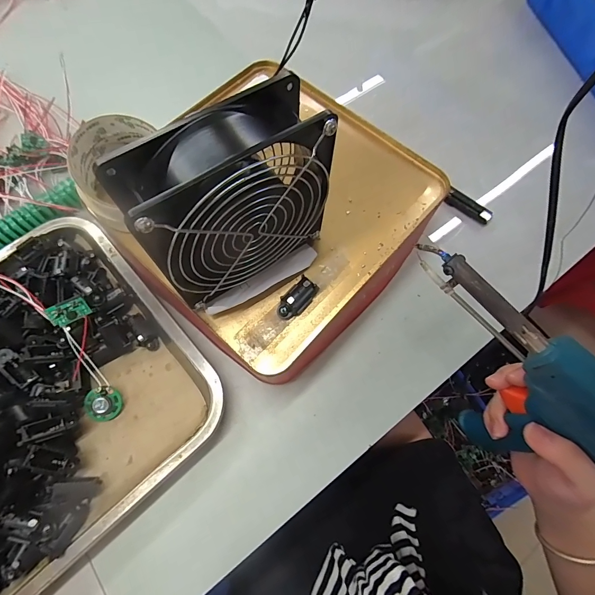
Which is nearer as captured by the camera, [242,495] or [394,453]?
[242,495]

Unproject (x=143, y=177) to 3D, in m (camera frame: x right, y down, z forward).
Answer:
(-0.077, -0.060, 0.171)

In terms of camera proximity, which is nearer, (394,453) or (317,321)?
(317,321)

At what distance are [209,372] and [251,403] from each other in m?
0.046

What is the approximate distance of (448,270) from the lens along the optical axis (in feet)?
0.749

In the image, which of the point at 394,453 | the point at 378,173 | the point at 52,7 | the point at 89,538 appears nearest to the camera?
the point at 89,538

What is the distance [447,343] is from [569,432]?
10.8 cm

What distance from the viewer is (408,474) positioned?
0.416 m

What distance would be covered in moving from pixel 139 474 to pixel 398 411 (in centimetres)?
21.7

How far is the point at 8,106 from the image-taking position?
1.302 ft

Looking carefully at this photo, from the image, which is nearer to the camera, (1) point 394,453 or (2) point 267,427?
(2) point 267,427

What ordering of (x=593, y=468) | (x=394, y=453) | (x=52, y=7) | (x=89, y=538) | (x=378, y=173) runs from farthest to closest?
(x=52, y=7) > (x=394, y=453) > (x=378, y=173) > (x=89, y=538) > (x=593, y=468)

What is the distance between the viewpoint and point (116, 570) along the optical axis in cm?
25.5

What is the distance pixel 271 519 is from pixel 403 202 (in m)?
0.279

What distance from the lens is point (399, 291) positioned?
0.335 meters

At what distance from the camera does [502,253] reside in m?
0.349

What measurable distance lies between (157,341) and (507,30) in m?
0.606

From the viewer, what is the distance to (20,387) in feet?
0.893

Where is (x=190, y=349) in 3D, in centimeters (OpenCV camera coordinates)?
(-9.2, 4.5, 29.2)

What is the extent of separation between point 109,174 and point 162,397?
0.195 metres

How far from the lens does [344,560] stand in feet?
1.182

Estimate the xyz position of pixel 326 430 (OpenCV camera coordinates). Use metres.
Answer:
(0.025, 0.113, 0.291)

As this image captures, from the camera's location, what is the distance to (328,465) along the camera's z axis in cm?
28.1
